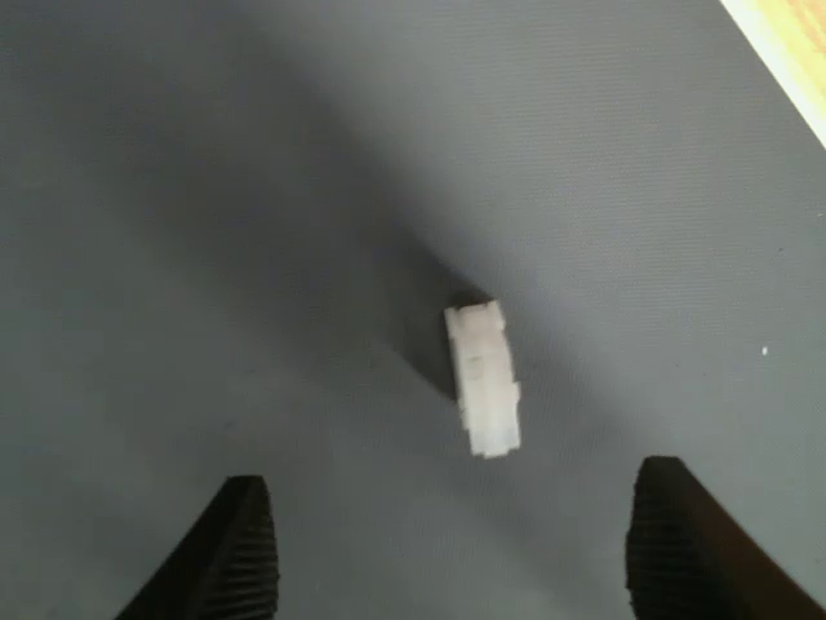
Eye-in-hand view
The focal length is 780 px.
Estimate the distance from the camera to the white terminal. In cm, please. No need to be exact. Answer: 17
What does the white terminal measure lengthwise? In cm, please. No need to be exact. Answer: 3
